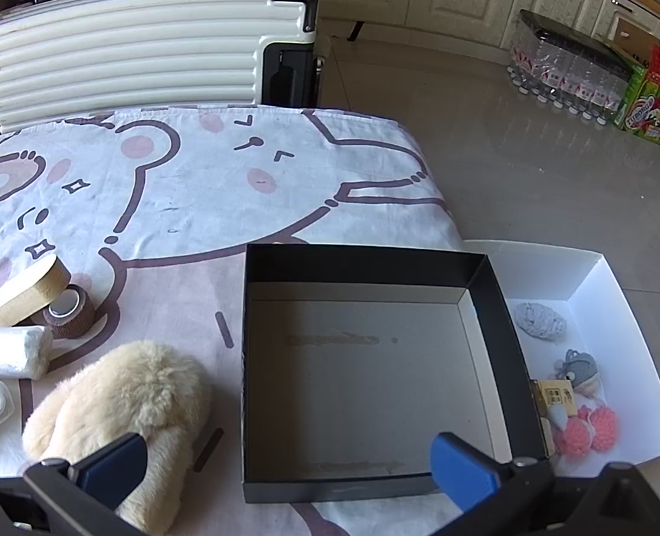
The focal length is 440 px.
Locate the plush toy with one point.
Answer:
[124,396]

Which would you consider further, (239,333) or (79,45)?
(79,45)

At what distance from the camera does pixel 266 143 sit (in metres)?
0.53

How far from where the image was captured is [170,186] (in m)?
0.46

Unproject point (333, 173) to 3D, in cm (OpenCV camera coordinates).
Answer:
(0.5, -10.8, 49.7)

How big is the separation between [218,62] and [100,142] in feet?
0.63

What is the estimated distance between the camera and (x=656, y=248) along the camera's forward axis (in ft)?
2.69

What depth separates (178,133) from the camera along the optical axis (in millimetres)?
531

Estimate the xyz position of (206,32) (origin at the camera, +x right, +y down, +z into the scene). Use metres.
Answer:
(-0.155, -0.319, 0.512)

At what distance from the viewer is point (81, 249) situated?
0.39m

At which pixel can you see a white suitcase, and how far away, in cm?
(148, 48), 53.4 cm

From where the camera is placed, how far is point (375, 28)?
1654 millimetres

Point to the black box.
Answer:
(360, 367)

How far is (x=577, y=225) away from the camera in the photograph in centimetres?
82.2

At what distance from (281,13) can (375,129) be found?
0.20 m

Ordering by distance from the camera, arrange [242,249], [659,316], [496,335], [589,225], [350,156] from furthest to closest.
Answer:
1. [589,225]
2. [659,316]
3. [350,156]
4. [242,249]
5. [496,335]

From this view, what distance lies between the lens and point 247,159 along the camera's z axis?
0.50 meters

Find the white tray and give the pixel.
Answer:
(597, 296)

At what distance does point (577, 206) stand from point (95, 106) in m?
0.97

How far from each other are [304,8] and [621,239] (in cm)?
78.0

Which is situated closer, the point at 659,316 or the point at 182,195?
the point at 182,195
